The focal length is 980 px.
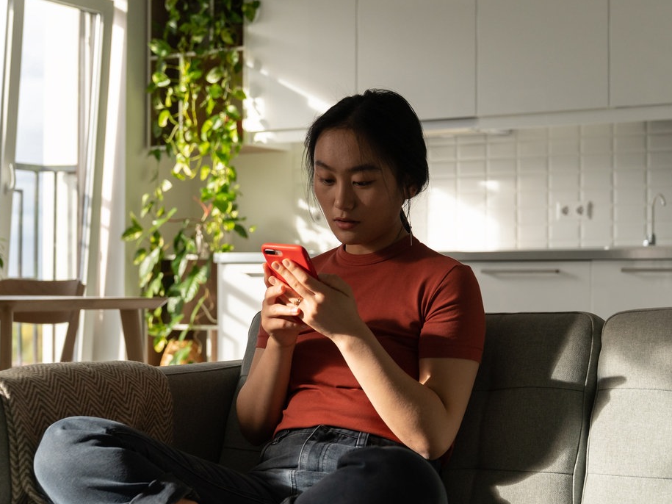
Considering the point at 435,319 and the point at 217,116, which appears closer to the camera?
the point at 435,319

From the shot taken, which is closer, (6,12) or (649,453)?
(649,453)

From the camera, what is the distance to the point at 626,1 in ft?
13.8

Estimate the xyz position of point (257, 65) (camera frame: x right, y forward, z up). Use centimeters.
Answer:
(-41, 515, 98)

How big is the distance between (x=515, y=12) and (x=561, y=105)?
49 cm

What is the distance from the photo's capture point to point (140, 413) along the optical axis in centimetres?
175

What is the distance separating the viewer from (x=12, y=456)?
5.10 ft

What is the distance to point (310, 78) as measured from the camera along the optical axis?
4.98 m

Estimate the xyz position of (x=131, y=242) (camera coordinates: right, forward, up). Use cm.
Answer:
(-113, 544, 5)

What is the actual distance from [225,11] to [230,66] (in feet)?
0.94

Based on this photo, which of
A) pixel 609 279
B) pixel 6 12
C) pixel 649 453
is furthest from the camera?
pixel 6 12

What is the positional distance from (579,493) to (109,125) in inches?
171

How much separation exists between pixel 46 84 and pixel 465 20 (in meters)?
2.24

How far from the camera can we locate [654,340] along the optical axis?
1634 mm

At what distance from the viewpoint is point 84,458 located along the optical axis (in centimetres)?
141

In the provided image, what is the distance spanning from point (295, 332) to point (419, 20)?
3.29m

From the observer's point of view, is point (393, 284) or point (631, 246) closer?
point (393, 284)

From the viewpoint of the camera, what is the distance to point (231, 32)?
17.2 ft

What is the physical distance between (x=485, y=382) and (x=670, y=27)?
291 cm

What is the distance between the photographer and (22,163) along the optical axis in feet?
16.7

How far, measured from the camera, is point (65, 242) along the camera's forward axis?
537 cm

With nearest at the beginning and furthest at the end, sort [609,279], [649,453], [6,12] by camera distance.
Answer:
[649,453] < [609,279] < [6,12]

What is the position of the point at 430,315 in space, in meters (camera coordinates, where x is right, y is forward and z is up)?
(0.16, 1.64, -0.11)
